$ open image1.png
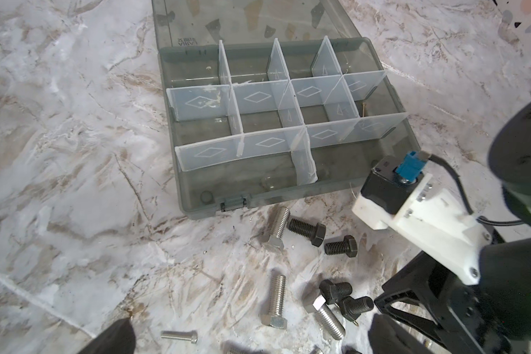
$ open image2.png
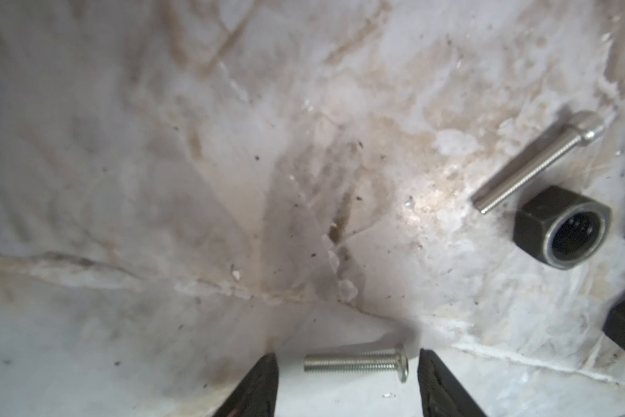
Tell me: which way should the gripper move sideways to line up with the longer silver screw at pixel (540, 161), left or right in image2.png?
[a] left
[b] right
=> [b] right
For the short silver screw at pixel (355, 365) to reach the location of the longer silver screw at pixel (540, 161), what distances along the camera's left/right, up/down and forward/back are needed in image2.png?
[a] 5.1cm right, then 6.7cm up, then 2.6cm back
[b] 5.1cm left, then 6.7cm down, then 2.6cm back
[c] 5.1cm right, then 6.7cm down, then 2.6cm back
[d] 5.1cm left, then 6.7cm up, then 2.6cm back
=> [a] 5.1cm right, then 6.7cm up, then 2.6cm back
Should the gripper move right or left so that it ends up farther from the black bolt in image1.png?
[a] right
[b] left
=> [b] left
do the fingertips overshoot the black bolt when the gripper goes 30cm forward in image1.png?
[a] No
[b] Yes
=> [b] Yes
